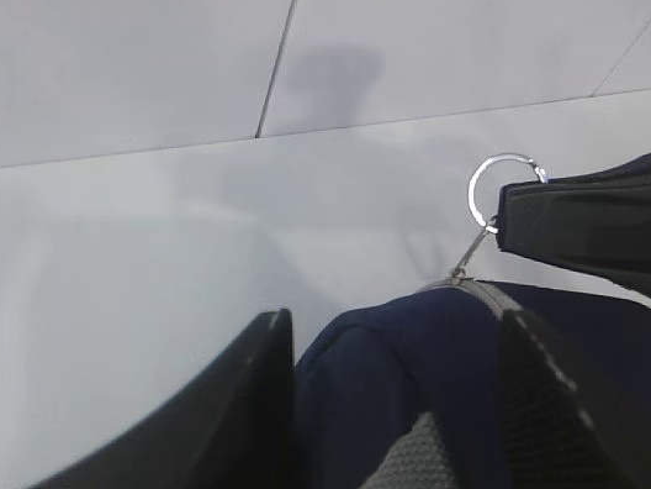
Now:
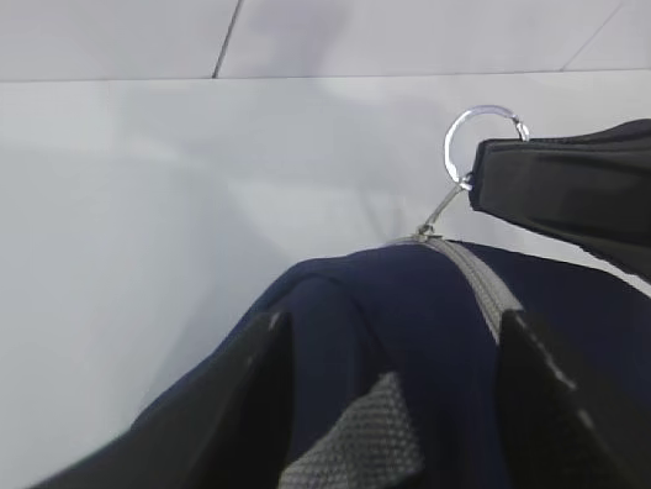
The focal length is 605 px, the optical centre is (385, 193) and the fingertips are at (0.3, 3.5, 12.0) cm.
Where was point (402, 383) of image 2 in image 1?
[439, 421]
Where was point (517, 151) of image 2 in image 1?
[536, 193]
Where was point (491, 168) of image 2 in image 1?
[513, 211]
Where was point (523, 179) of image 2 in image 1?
[545, 220]
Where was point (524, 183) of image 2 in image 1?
[547, 223]
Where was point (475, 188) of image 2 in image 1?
[500, 231]
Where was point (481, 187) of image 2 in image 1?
[506, 229]
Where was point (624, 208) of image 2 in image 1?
[646, 239]
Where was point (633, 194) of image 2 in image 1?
out of view
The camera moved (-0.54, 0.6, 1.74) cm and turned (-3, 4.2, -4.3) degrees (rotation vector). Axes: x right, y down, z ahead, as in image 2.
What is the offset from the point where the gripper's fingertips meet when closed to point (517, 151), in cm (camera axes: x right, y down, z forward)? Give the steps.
In image 1: (536, 193)
Lens distortion: small
Corrected for the turn = (536, 193) rotated by (3, -4.2, 4.3) degrees = (491, 171)
Shift in x = 491 - 517 = -26 px
Pixels from centre = 491 - 385 = 106 px
Depth = (focal length * move right - pixels from centre * move ahead) / shift = (605 * (-0.54) - 106 * 1.74) / (-26) = (-326.7 - 184.44) / (-26) = -511.14 / (-26) = 19.7 cm
Right of the camera = (x - centre x) * depth / focal length = (517 - 385) * 19.7 / 605 = 4.3 cm
Down from the camera = (y - centre y) * depth / focal length = (151 - 193) * 19.7 / 605 = -1.4 cm
Offset = (right, down, depth) - fingertips = (4.3, -1.4, 19.7) - (0.3, 3.5, 12.0) = (4.0, -4.9, 7.7) cm
Between the fingers? no
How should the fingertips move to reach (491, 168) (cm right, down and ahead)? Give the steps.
In image 1: (513, 211)
Lens distortion: small
Corrected for the turn = (513, 211) rotated by (3, -4.2, 4.3) degrees = (467, 187)
Shift in x = 467 - 491 = -24 px
Pixels from centre = 467 - 385 = 82 px
Depth = (focal length * move right - pixels from centre * move ahead) / shift = (605 * (-0.54) - 82 * 1.74) / (-24) = (-326.7 - 142.68) / (-24) = -469.38 / (-24) = 19.6 cm
Right of the camera = (x - centre x) * depth / focal length = (491 - 385) * 19.6 / 605 = 3.4 cm
Down from the camera = (y - centre y) * depth / focal length = (168 - 193) * 19.6 / 605 = -0.8 cm
Offset = (right, down, depth) - fingertips = (3.4, -0.8, 19.6) - (0.3, 3.5, 12.0) = (3.1, -4.3, 7.6) cm
Between the fingers? no
